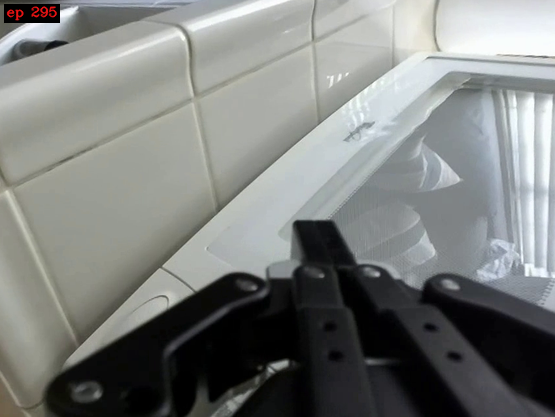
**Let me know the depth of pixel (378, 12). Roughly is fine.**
515 mm.

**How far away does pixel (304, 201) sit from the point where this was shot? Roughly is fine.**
385 mm.

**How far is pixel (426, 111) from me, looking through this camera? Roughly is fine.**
513 mm.

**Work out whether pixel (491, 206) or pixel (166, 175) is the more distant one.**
Pixel (491, 206).

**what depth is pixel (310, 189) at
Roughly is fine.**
396 mm.

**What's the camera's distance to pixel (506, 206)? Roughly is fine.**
422 mm.

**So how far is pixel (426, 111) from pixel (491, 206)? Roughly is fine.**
135 mm.

